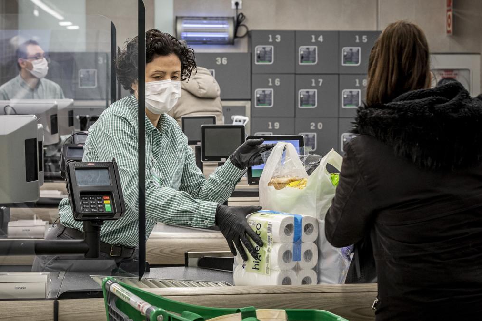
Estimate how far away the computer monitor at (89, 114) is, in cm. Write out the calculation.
Opposite edges: (73, 104), (109, 104)
Real size ≈ 22.2 cm
Apparent size = 109 - 73 = 36 px
Focal length ≈ 610 px
Depth = focal length · real size / apparent size = 610 · 22.2 / 36 = 376.2 cm
